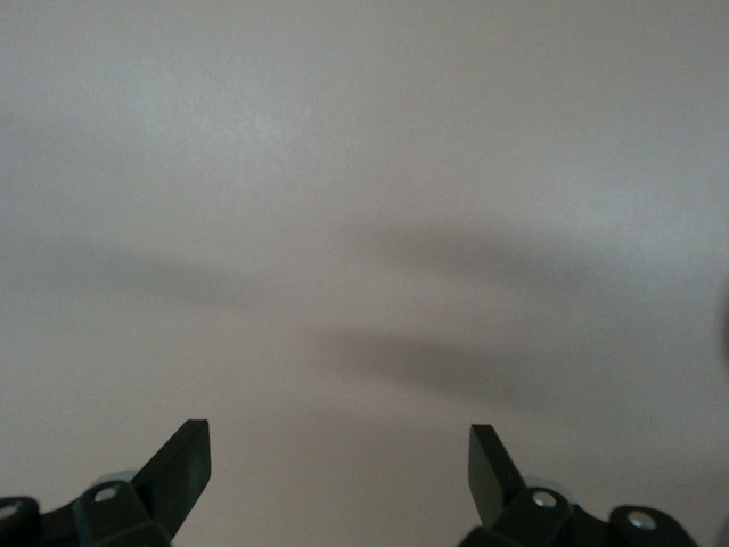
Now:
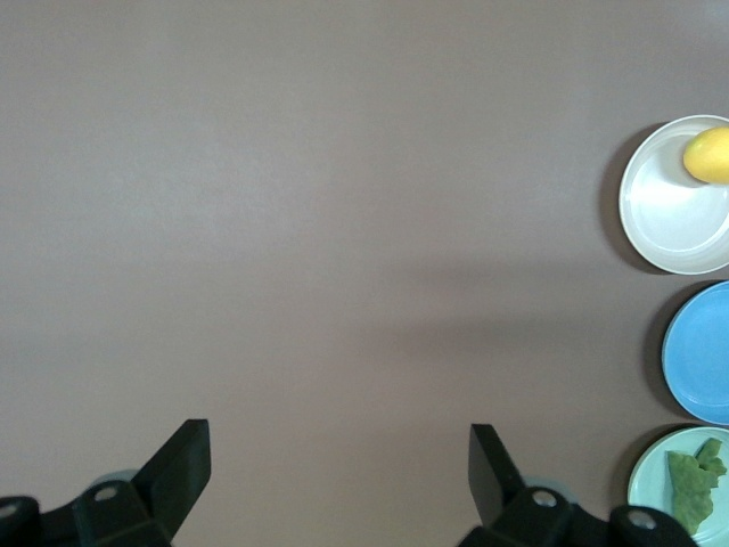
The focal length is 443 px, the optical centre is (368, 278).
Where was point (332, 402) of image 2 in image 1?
[224, 494]
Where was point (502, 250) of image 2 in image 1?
[553, 330]
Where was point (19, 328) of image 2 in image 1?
out of view
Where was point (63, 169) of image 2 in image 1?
out of view
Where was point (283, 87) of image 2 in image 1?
out of view
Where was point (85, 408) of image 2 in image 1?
out of view
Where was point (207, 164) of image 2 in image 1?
[85, 64]
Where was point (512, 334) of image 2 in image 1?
[528, 460]
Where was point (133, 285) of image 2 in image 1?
out of view
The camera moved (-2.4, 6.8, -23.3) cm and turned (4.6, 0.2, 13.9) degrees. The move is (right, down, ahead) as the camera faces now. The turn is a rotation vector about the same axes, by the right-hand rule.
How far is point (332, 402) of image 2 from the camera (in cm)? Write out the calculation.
In image 1: (224, 494)
Lens distortion: small
With the camera's turn undone = (224, 494) rotated by (-4.6, -0.2, -13.9) degrees = (279, 570)
Parallax in y = 570 - 402 = 168 px
Pixels from centre = 570 - 278 = 292 px
Depth = (focal length * move down - pixels from centre * move ahead) / parallax = (443 * 6.8 - 292 * (-23.3)) / 168 = (3012.4 - (-6803.6)) / 168 = 9816 / 168 = 58.4 cm
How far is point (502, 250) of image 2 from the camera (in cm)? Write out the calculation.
In image 1: (553, 330)
Lens distortion: small
With the camera's turn undone = (553, 330) rotated by (-4.6, -0.2, -13.9) degrees = (564, 320)
Parallax in y = 320 - 250 = 70 px
Pixels from centre = 320 - 278 = 42 px
Depth = (focal length * move down - pixels from centre * move ahead) / parallax = (443 * 6.8 - 42 * (-23.3)) / 70 = (3012.4 - (-978.6)) / 70 = 3991 / 70 = 57.0 cm
